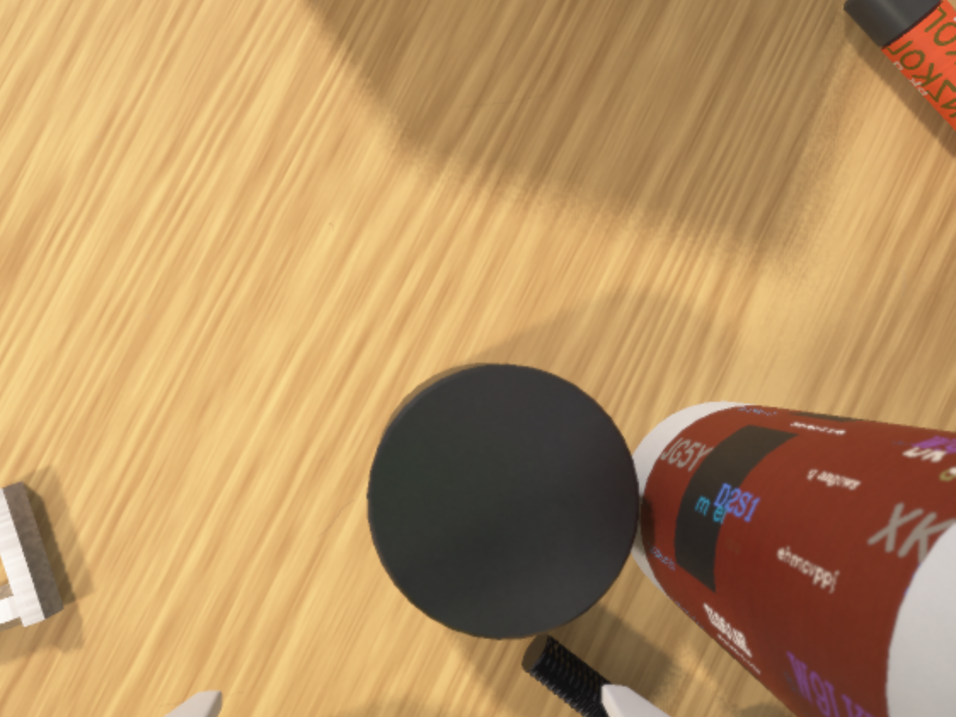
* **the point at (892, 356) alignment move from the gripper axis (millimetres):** right 117 and up 59
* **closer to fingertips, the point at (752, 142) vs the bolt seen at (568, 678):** bolt seen at (568, 678)
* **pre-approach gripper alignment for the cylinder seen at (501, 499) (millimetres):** right 17 and up 33
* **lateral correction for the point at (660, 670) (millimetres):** right 59
